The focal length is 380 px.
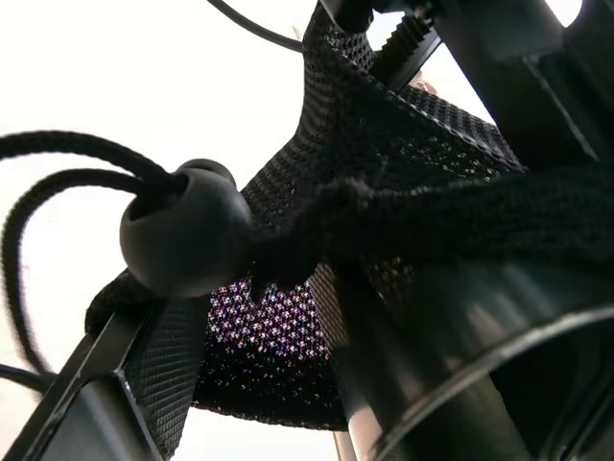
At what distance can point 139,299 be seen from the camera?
0.219 ft

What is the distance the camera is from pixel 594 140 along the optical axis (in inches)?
2.24

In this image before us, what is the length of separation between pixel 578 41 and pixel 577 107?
0.011m

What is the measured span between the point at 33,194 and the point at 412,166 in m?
0.071

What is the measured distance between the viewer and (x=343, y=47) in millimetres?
104

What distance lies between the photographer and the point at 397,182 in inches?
2.90

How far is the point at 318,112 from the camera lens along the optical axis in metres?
0.089

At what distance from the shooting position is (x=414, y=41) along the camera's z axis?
106 millimetres

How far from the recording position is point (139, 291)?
0.219 ft

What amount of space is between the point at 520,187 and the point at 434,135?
0.026m

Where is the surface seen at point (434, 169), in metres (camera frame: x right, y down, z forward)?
(0.025, -0.012, 0.072)

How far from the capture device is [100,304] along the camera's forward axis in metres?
0.070

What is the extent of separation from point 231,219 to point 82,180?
25mm

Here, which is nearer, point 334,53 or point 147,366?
point 147,366

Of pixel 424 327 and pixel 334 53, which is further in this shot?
pixel 334 53

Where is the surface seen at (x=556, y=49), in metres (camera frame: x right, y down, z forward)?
(0.041, -0.029, 0.061)
